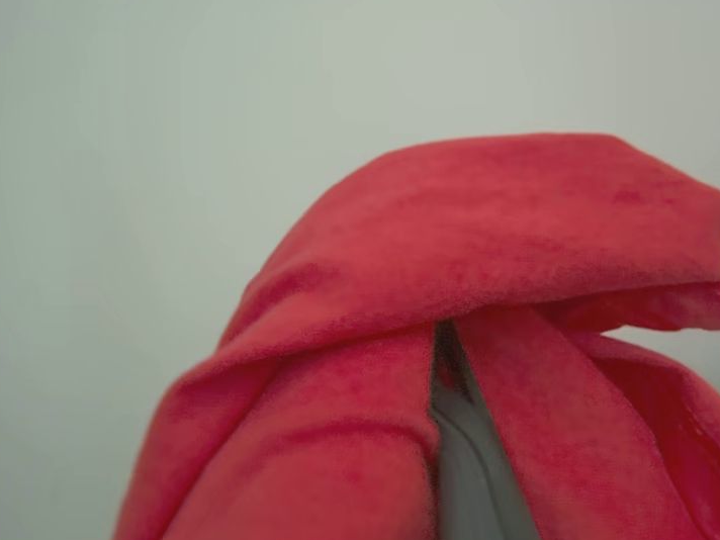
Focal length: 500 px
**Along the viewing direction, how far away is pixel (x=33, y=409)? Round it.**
30 in.

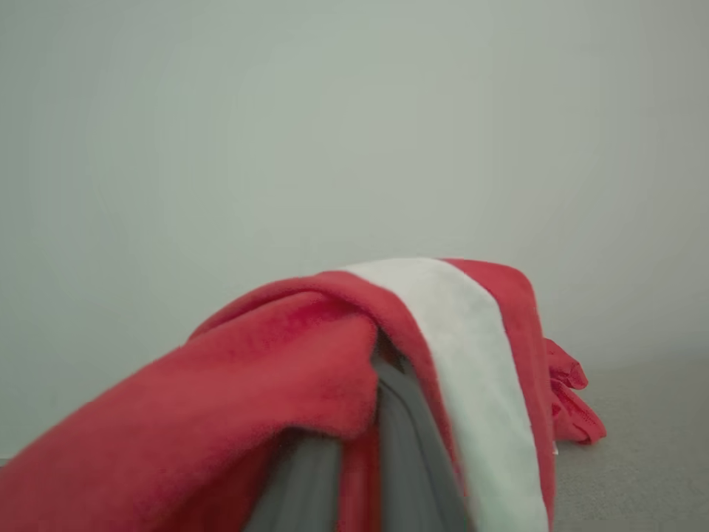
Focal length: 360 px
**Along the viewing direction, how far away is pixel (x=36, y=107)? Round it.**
24 in.

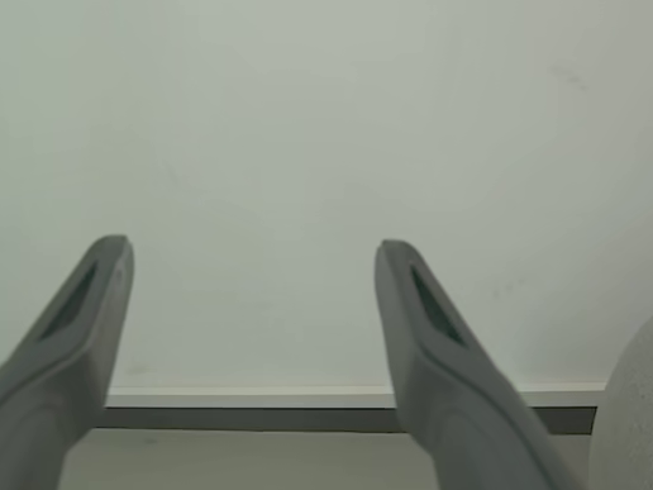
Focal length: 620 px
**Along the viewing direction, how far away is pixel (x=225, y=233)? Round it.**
28 in.

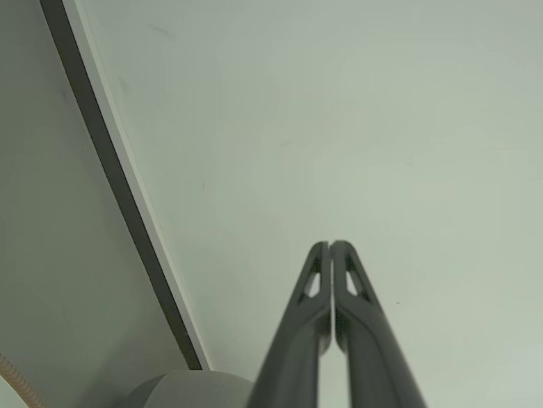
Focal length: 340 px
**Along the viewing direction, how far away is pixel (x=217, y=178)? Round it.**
28 in.

